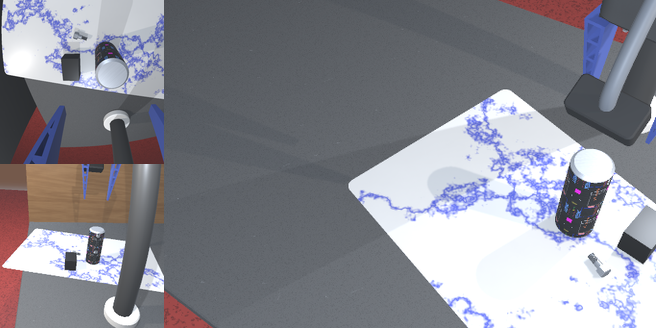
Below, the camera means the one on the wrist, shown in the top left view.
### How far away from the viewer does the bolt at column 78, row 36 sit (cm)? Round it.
Approx. 28 cm

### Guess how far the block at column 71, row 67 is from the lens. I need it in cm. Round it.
Approx. 29 cm

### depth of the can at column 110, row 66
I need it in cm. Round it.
Approx. 18 cm

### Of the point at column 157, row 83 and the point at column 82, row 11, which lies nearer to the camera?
The point at column 82, row 11

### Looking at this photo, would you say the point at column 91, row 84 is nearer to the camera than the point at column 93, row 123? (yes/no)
Yes

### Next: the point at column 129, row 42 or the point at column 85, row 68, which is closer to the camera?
The point at column 129, row 42

